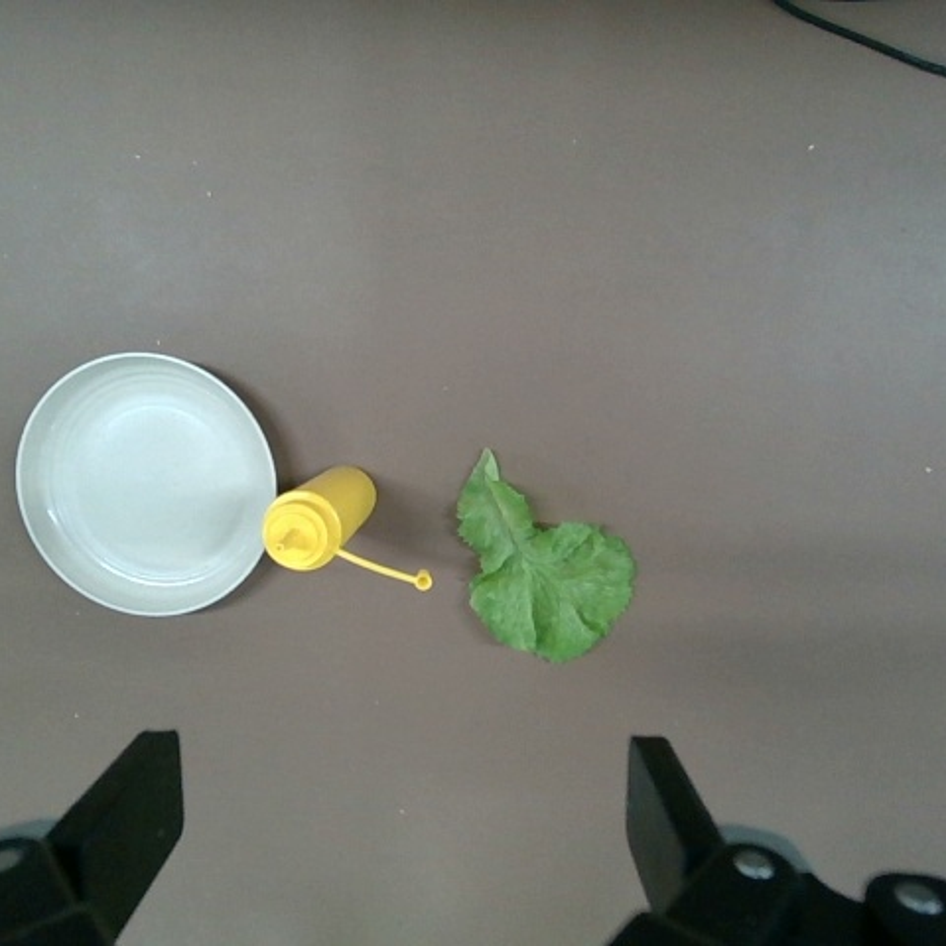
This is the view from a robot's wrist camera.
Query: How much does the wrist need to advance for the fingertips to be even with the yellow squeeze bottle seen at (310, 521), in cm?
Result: ~27.5 centimeters.
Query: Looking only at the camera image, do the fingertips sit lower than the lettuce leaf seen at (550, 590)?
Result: Yes.
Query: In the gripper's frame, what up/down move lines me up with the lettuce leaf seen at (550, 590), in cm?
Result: 7.4 centimeters down.
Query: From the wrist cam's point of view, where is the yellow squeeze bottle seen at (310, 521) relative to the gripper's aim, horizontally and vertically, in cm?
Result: 7.3 centimeters left, 0.2 centimeters up.
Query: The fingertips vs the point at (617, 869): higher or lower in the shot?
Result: Higher.
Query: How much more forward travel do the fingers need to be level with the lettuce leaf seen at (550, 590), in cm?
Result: ~40.5 centimeters.
